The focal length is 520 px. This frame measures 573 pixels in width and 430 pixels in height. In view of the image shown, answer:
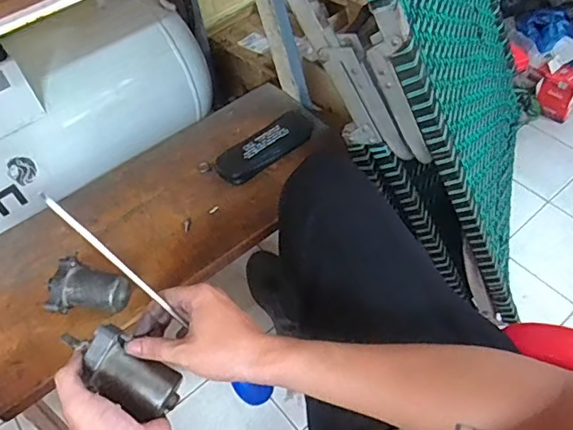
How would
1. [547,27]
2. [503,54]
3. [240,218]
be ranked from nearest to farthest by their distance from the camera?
[240,218] → [503,54] → [547,27]

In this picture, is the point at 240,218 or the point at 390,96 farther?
the point at 240,218

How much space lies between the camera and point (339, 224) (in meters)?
0.566

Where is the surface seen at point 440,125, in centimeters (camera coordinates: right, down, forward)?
(19.6, -11.4, 65.4)

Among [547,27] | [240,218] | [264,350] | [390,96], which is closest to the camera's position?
[264,350]

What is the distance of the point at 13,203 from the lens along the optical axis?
95.3 cm

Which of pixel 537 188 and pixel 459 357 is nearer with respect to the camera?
pixel 459 357

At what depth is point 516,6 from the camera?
1.580 metres

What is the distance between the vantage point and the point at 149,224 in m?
0.777

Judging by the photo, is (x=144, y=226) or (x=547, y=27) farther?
(x=547, y=27)

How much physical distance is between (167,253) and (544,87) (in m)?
1.108

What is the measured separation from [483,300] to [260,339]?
0.617 m

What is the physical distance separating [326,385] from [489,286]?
570 millimetres

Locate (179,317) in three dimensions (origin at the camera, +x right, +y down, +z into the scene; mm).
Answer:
(-100, 96, 485)

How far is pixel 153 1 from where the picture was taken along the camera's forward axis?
1.026 metres

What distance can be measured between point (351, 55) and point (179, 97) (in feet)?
1.755

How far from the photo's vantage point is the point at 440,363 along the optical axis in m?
0.416

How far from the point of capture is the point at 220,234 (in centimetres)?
75.3

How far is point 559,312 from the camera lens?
3.429 ft

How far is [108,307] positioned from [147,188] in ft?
0.730

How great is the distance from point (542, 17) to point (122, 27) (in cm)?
117.7

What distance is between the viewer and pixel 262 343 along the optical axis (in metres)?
0.448

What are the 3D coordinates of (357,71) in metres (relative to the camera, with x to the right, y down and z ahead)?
(0.087, -0.175, 0.628)
